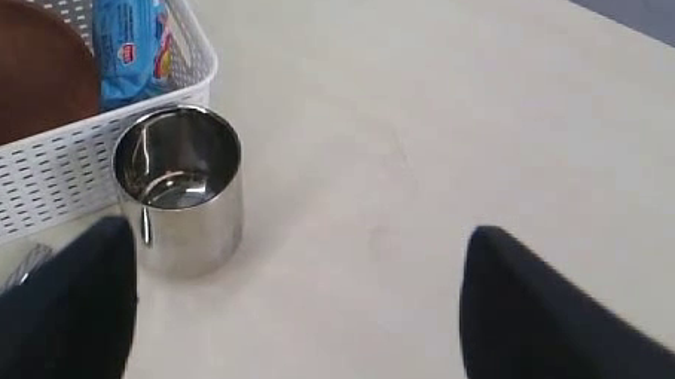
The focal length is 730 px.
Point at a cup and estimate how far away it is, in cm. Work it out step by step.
Pixel: (179, 156)
Edges: (177, 106), (177, 277)
Size in the image = 277 - 106 = 171 px
True size ~ 9.6 cm
Depth = focal length * true size / size in the image = 730 * 9.6 / 171 = 41.0 cm
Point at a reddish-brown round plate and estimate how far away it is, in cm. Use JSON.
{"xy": [20, 81], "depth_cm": 45.8}
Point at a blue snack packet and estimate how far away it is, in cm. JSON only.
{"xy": [131, 30], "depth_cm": 42.1}
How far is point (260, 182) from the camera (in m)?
0.463
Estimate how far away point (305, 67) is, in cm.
52.7
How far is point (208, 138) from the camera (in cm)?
40.2
